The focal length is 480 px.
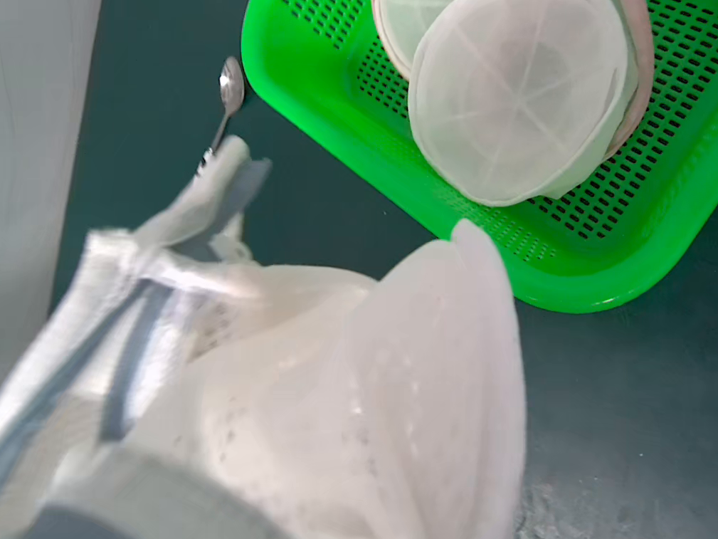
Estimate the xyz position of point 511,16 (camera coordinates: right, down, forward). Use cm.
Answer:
(11.3, -17.3, 33.3)

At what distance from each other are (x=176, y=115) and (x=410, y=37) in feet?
1.149

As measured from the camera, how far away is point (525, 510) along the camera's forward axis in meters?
0.338

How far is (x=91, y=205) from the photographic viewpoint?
70.1 cm

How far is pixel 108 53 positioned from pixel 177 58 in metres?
0.159

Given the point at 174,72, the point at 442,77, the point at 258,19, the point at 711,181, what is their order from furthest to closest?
the point at 174,72, the point at 258,19, the point at 442,77, the point at 711,181

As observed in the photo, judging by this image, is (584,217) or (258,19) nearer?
(584,217)

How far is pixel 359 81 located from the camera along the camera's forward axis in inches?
17.86

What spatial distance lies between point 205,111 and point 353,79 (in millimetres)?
218

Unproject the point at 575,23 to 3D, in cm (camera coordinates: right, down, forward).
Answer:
(14.9, -15.8, 30.7)

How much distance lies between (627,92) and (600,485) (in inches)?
9.59

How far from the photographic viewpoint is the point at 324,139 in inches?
13.60

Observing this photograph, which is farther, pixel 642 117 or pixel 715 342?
pixel 642 117

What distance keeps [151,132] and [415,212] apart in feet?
1.545

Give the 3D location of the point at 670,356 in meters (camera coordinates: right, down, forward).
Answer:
(0.207, 0.054, 0.294)

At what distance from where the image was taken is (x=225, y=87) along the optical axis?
0.553 metres

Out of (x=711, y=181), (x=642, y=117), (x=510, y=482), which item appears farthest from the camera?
(x=642, y=117)

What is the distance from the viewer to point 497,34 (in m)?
0.339

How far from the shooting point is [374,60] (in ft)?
1.471

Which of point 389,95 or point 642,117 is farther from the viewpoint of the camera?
point 389,95

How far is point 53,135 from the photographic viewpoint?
0.725 metres

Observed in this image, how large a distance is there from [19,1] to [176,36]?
0.213 metres

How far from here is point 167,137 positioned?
627 mm
